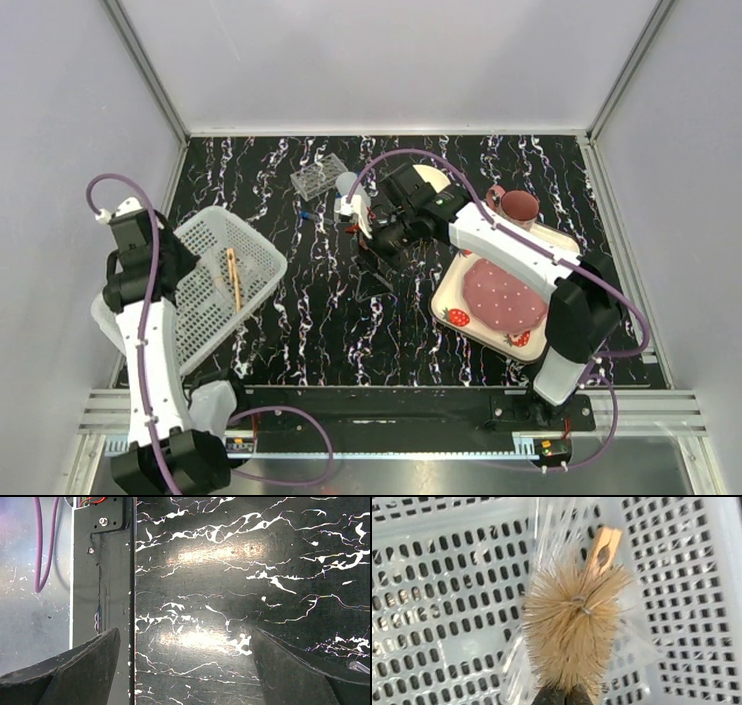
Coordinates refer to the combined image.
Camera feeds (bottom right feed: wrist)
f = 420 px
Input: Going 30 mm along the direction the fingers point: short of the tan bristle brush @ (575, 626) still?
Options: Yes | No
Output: No
